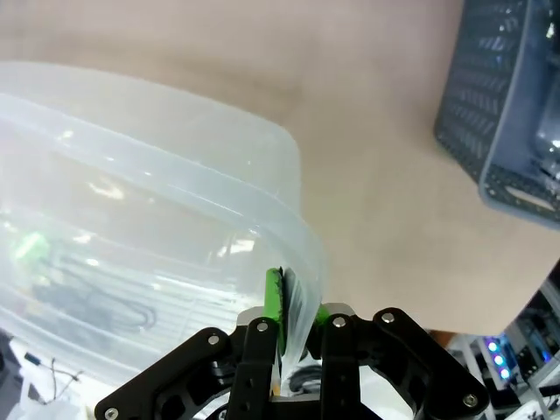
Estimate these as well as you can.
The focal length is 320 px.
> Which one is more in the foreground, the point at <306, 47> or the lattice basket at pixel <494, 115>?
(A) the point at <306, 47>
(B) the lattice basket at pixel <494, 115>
B
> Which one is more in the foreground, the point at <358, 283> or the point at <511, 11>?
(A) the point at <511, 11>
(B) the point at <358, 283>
A
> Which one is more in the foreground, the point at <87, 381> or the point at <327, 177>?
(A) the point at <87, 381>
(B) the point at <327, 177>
B
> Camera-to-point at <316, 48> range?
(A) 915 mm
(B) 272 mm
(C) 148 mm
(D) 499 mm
B
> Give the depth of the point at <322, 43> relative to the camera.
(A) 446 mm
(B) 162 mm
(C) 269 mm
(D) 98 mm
C
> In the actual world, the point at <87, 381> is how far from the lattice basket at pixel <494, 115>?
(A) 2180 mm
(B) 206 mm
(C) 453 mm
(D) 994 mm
D
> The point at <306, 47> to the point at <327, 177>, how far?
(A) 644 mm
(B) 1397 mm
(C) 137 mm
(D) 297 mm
C
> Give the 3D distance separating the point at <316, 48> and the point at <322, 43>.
8 mm.
